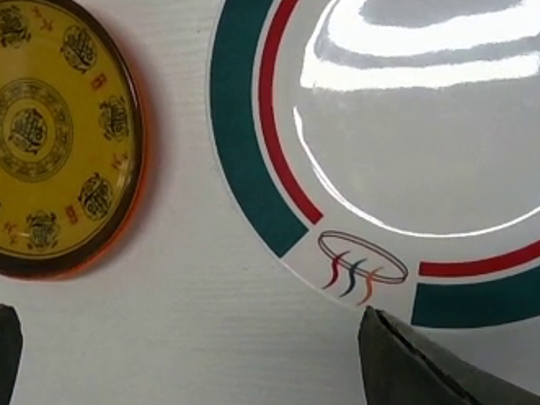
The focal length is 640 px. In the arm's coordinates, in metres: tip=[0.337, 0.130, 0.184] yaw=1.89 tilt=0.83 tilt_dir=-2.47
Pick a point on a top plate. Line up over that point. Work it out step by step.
Top plate: at (25, 137)
Where the gripper would land: (316, 256)
Offset right in the image: about -0.163 m
Offset up in the image: about 0.054 m
Image right, in the arm's axes = (cos(yaw), sin(yaw)) = (cos(1.89), sin(1.89)) = (-0.314, 0.949)
Image up, in the arm's axes = (-sin(yaw), cos(yaw)) = (-0.949, -0.314)
Move = offset right * image right + offset up * image up = -0.163 * (-0.314, 0.949) + 0.054 * (-0.949, -0.314) = (0.000, -0.172) m
Goal = tip + move = (0.337, 0.130) + (0.000, -0.172) = (0.337, -0.042) m
Length of the move = sqrt(0.000^2 + (-0.172)^2) = 0.172 m
Lined up before moving (within 0.02 m)? 0.172 >= 0.02, so no
